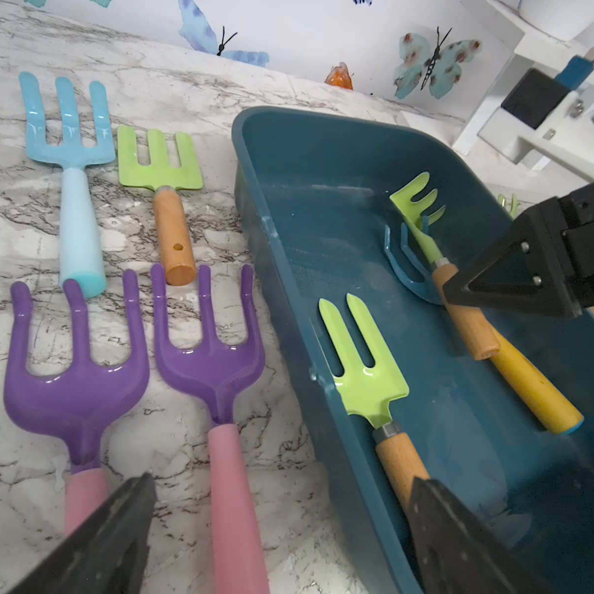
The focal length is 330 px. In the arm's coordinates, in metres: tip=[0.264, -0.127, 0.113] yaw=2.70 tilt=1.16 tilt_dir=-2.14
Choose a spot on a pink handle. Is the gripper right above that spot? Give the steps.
Pink handle: pixel (237, 514)
Where the gripper would land: (229, 527)
Gap right in the picture ≈ 0.003 m
Gap up in the picture ≈ 0.005 m
Picture right, in the arm's axes = (cos(yaw), sin(yaw)) = (cos(2.70), sin(2.70)) = (-0.904, 0.427)
Picture up, in the arm's axes = (-sin(yaw), cos(yaw)) = (-0.427, -0.904)
Move = gap right · picture right + gap up · picture up = 0.003 · (-0.904, 0.427) + 0.005 · (-0.427, -0.904) = (-0.005, -0.003) m
New position = tip + move = (0.264, -0.127) + (-0.005, -0.003) = (0.259, -0.130) m
Length of the move = √((-0.005)² + (-0.003)²) = 0.006 m
Lined up (within 0.02 m)? 0.006 < 0.02, so yes
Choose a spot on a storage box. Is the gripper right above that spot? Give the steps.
Storage box: pixel (314, 205)
Where the gripper would land: (229, 527)
Gap right in the picture ≈ 0.062 m
Gap up in the picture ≈ 0.258 m
Picture right, in the arm's axes = (cos(yaw), sin(yaw)) = (cos(2.70), sin(2.70)) = (-0.904, 0.427)
Picture up, in the arm's axes = (-sin(yaw), cos(yaw)) = (-0.427, -0.904)
Move = gap right · picture right + gap up · picture up = 0.062 · (-0.904, 0.427) + 0.258 · (-0.427, -0.904) = (-0.166, -0.207) m
New position = tip + move = (0.264, -0.127) + (-0.166, -0.207) = (0.098, -0.334) m
Length of the move = √((-0.166)² + (-0.207)²) = 0.265 m
Lined up (within 0.02 m)? 0.265 ≥ 0.02, so no
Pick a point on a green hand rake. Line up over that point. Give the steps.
Green hand rake: pixel (415, 198)
Where the gripper would land: (229, 527)
Gap right in the picture ≈ 0.168 m
Gap up in the picture ≈ 0.281 m
Picture right, in the arm's axes = (cos(yaw), sin(yaw)) = (cos(2.70), sin(2.70)) = (-0.904, 0.427)
Picture up, in the arm's axes = (-sin(yaw), cos(yaw)) = (-0.427, -0.904)
Move = gap right · picture right + gap up · picture up = 0.168 · (-0.904, 0.427) + 0.281 · (-0.427, -0.904) = (-0.272, -0.182) m
New position = tip + move = (0.264, -0.127) + (-0.272, -0.182) = (-0.008, -0.309) m
Length of the move = √((-0.272)² + (-0.182)²) = 0.327 m
Lined up to begin with (within 0.02 m)? 0.327 ≥ 0.02, so no
